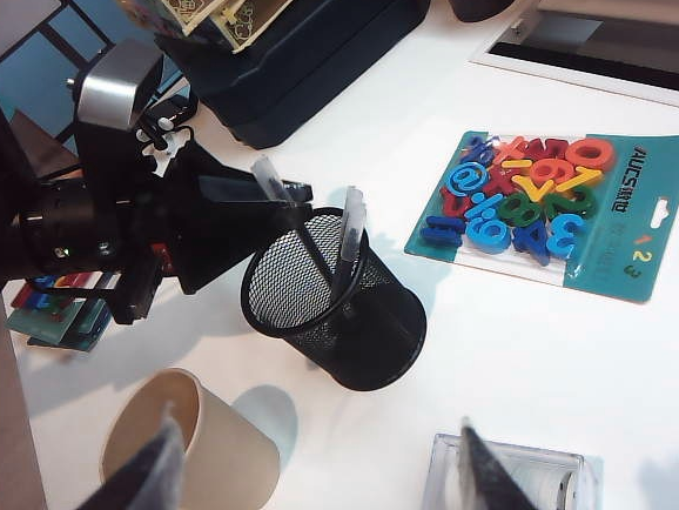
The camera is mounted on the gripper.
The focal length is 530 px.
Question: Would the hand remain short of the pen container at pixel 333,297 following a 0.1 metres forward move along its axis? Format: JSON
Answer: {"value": true}

